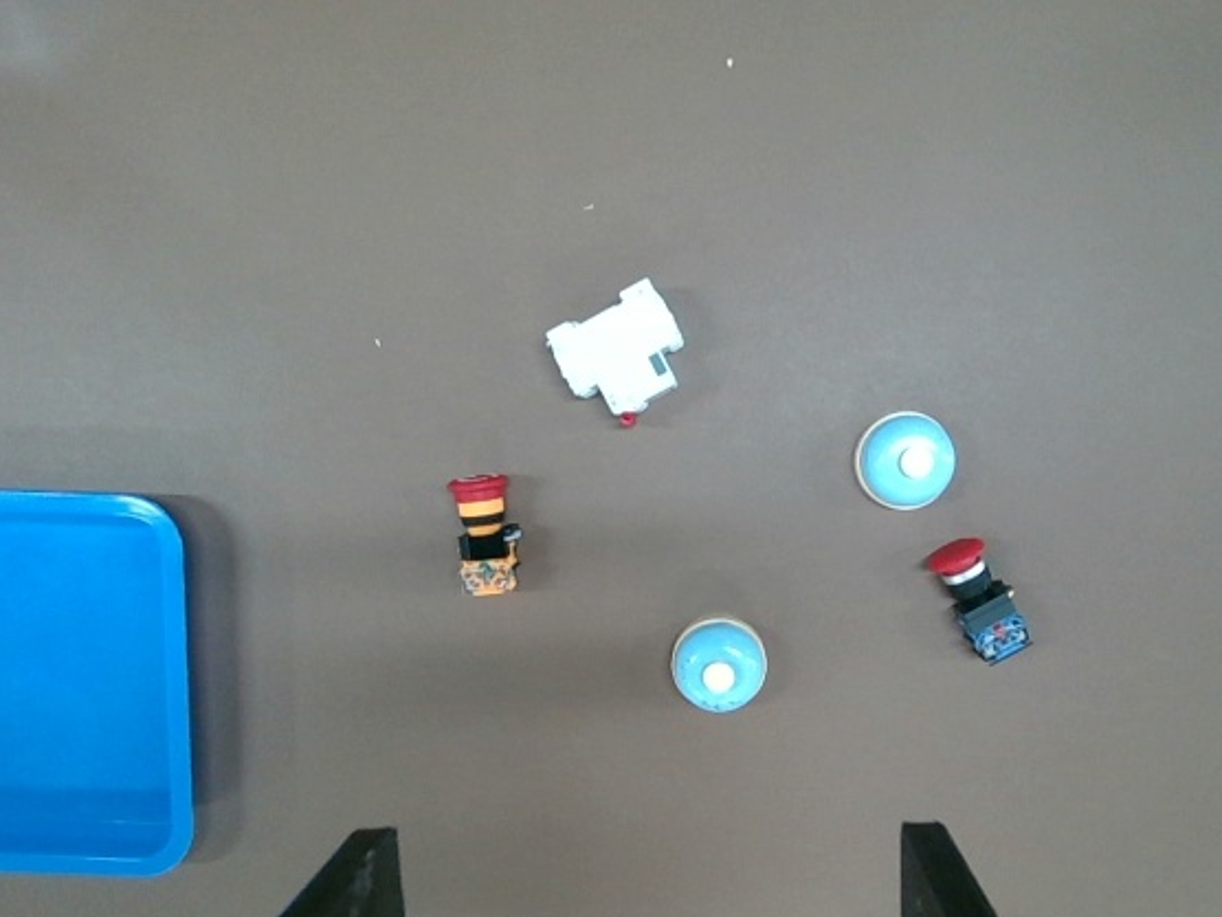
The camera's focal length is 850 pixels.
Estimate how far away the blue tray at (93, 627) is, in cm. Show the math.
True span ≈ 26.1 cm
Opposite edges: (95, 495), (95, 874)
Apparent span = 874 − 495 = 379 px
Distance = focal length × true span / apparent span = 850 × 26.1 / 379 = 58.5 cm
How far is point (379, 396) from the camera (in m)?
0.572
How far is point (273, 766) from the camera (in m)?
0.602
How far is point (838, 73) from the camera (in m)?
0.541
